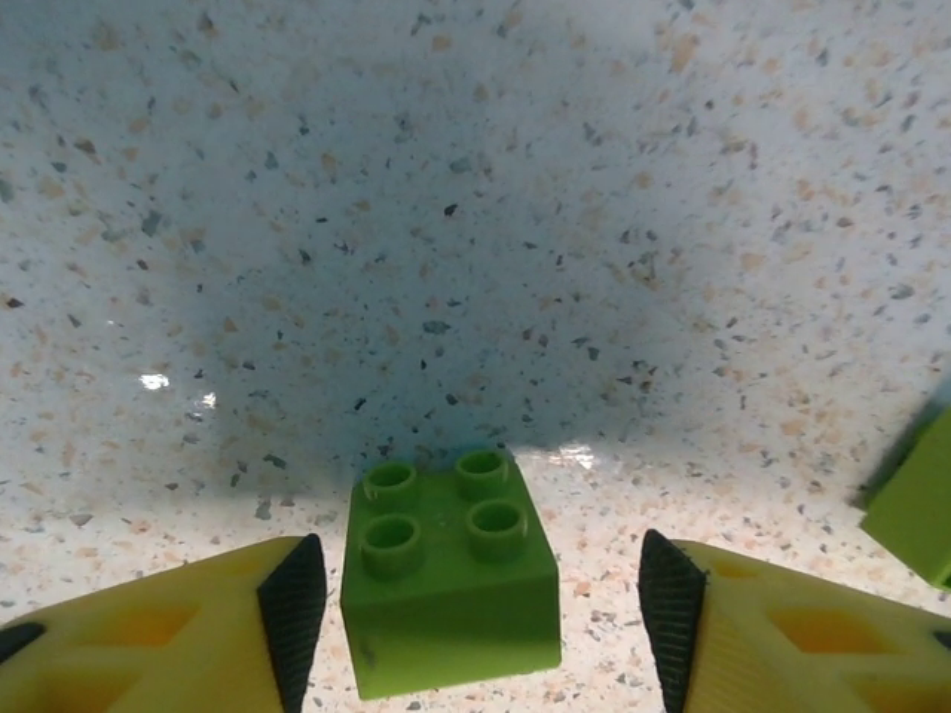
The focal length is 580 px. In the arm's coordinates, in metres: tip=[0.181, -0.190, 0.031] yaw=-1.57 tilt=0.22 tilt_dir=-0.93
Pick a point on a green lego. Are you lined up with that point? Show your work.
Green lego: at (450, 571)
Spot straight below the gripper: (483, 568)
Gap right in the picture: about -0.006 m
Gap up in the picture: about 0.006 m
Picture right, in the arm's axes = (cos(yaw), sin(yaw)) = (cos(-1.57), sin(-1.57)) = (0.001, -1.000)
Picture up, in the arm's axes = (-sin(yaw), cos(yaw)) = (1.000, 0.001)
Move = gap right * picture right + gap up * picture up = -0.006 * (0.001, -1.000) + 0.006 * (1.000, 0.001) = (0.006, 0.006) m
Target = tip + move = (0.181, -0.190) + (0.006, 0.006) = (0.187, -0.184) m
Length of the move = sqrt(0.006^2 + 0.006^2) = 0.008 m
Lined up (within 0.02 m)? 0.008 < 0.02, so yes
